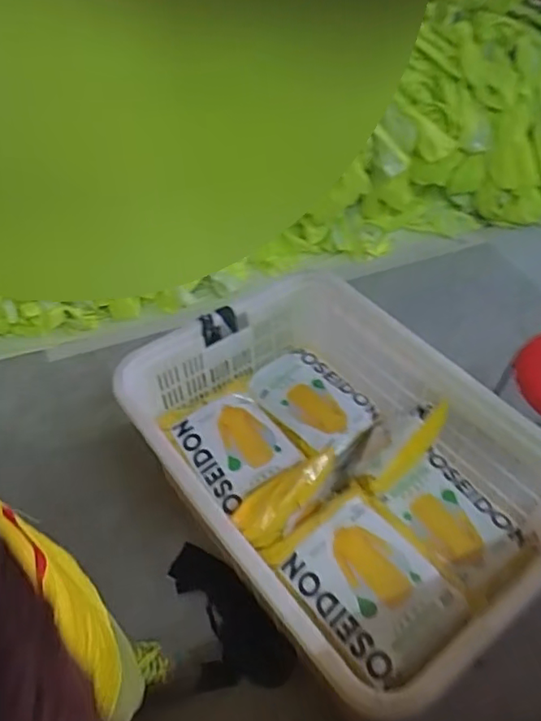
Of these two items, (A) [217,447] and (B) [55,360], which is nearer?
(A) [217,447]

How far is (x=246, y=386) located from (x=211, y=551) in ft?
1.235

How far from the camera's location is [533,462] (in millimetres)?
1091

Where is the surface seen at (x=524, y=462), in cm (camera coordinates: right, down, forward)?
(49.1, 19.7, 110.4)

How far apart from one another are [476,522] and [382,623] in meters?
0.300

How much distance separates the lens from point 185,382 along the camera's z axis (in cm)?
128.0

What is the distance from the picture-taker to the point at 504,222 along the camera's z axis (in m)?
2.190

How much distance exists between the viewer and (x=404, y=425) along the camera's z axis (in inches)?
45.36

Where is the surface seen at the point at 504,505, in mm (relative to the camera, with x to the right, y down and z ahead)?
(470, 292, 1147)

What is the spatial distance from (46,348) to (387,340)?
101.8cm

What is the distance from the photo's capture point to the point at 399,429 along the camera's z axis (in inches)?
45.61

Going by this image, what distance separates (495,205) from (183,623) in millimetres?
1785

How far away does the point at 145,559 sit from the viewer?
130.3 centimetres

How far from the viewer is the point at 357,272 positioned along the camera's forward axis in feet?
6.542

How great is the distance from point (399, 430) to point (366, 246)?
103.3cm

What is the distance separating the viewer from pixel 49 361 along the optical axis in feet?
5.546

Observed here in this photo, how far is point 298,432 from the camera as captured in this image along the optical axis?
4.173 ft

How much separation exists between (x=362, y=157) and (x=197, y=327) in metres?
1.039

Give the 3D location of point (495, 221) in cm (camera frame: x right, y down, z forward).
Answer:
(86.0, -53.2, 217.7)

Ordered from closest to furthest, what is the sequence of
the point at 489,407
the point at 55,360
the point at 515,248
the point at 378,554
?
1. the point at 378,554
2. the point at 489,407
3. the point at 55,360
4. the point at 515,248

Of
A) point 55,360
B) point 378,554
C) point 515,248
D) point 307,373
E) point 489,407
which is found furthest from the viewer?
point 515,248

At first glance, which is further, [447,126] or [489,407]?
[447,126]

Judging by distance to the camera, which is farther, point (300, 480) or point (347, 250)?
point (347, 250)
